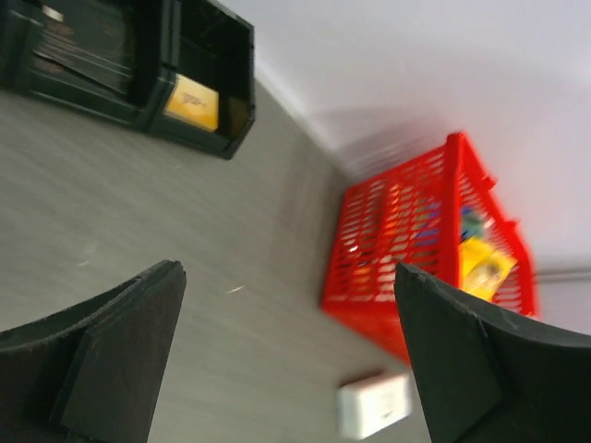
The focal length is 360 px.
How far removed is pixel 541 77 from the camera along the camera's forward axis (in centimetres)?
51.5

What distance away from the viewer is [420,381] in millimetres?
121

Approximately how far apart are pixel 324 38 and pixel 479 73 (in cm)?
23.7

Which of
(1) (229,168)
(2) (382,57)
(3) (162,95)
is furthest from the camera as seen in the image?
(2) (382,57)

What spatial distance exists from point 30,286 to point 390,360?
0.64m

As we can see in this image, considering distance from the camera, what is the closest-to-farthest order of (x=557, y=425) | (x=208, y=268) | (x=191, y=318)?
(x=557, y=425) < (x=191, y=318) < (x=208, y=268)

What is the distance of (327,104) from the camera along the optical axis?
648mm

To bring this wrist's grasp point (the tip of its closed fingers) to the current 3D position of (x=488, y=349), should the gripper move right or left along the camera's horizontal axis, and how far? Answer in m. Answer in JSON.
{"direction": "right", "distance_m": 0.046}

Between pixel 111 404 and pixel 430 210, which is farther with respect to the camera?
pixel 430 210

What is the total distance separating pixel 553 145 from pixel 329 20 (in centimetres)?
42.6

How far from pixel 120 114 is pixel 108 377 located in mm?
346

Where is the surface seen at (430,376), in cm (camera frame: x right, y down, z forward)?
(4.2, 4.7, 11.2)

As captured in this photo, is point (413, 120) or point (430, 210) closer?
point (430, 210)

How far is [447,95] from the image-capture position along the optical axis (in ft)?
1.89

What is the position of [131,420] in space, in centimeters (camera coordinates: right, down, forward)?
(-4.6, 5.5, 10.1)

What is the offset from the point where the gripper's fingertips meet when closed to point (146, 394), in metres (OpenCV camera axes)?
(-0.043, 0.035, -0.039)

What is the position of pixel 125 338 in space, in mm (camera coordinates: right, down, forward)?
(-46, 31, 97)

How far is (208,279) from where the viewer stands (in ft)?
1.48

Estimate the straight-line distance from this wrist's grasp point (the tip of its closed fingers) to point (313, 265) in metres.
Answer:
0.46

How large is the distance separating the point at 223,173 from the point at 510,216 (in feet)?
2.07

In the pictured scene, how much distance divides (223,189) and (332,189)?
25.8 cm

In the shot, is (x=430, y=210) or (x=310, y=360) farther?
(x=310, y=360)

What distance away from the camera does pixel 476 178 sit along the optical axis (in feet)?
2.07

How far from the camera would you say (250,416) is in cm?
46.2

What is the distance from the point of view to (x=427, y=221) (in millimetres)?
520

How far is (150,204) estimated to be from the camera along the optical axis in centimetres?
41.2

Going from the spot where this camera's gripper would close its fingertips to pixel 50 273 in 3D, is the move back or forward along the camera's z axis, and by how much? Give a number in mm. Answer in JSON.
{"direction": "forward", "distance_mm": 179}
